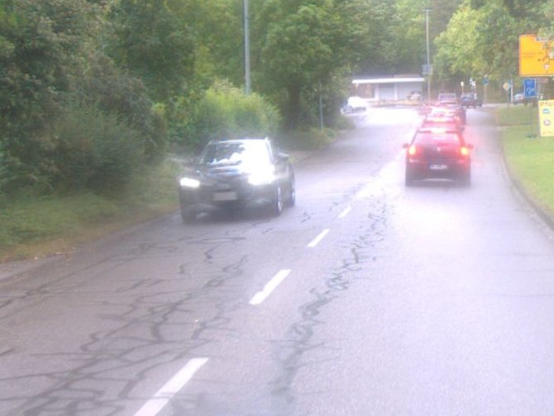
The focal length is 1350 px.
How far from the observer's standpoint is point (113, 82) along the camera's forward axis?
27.9m

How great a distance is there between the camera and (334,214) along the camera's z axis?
2479 centimetres

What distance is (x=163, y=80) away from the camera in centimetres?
3128

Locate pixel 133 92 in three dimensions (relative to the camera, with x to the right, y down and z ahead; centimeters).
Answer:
(-293, -227, 2805)

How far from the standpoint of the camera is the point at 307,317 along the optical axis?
11261 millimetres

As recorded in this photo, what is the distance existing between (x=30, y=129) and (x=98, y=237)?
1949mm

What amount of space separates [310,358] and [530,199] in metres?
20.1

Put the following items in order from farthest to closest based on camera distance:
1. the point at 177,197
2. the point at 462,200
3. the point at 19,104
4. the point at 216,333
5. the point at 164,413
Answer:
the point at 177,197, the point at 462,200, the point at 19,104, the point at 216,333, the point at 164,413

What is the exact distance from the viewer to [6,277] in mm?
16889

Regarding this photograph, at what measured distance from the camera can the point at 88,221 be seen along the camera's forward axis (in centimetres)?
2374

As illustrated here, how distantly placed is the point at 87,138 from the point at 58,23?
3.90 m

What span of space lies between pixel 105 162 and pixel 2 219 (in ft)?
24.8

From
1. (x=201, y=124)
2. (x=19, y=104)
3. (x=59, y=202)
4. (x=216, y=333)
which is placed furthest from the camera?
(x=201, y=124)

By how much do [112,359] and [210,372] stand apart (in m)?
1.09

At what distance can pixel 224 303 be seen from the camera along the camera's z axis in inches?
485

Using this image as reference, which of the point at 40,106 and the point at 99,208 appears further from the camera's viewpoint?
the point at 99,208

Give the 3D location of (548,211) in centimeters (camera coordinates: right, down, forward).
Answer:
(467, 7, 2291)

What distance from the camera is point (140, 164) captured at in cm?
3230

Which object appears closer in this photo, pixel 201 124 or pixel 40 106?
pixel 40 106

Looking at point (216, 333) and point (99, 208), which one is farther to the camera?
point (99, 208)

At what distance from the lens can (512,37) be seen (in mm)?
68515

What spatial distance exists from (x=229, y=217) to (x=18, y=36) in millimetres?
6106

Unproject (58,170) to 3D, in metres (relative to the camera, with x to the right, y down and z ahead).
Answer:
(-3.83, -0.63, 24.49)
